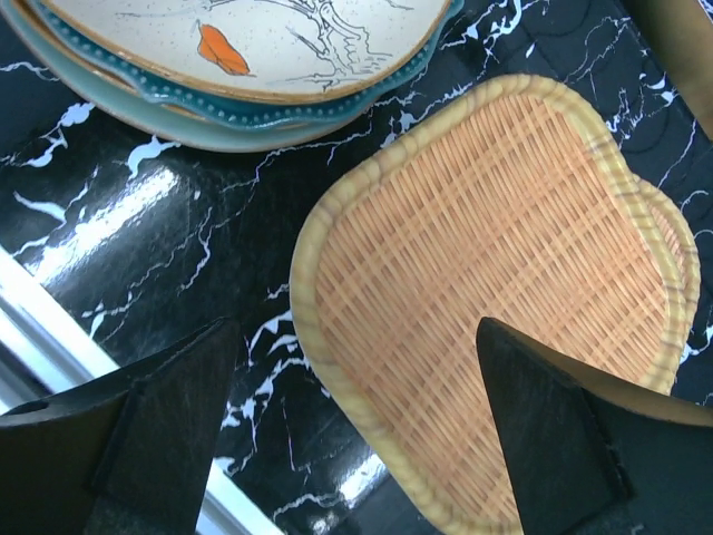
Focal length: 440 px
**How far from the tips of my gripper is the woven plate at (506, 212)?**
121 millimetres

